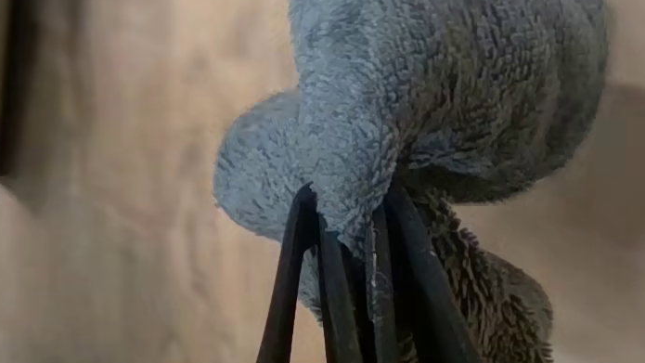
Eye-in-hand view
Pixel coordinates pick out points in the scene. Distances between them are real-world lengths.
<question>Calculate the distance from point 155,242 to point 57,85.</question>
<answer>approx 15.8 centimeters</answer>
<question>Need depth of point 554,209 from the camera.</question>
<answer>About 30.9 centimeters from the camera.</answer>
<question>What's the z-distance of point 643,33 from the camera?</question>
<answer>I'd say 25.9 centimeters.</answer>
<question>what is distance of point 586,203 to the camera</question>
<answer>Roughly 29.9 centimeters.</answer>
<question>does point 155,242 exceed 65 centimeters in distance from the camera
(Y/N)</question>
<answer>N</answer>
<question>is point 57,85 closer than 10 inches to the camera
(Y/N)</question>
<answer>N</answer>
